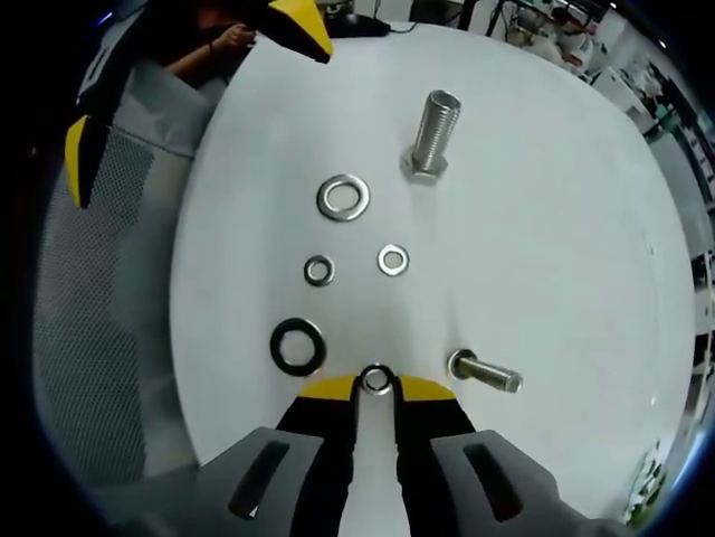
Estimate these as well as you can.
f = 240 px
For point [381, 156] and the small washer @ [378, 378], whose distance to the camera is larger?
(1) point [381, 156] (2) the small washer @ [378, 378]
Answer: (1) point [381, 156]
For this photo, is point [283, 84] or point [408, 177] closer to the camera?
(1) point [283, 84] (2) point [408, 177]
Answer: (2) point [408, 177]
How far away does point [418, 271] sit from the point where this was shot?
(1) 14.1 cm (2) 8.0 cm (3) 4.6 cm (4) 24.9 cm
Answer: (1) 14.1 cm
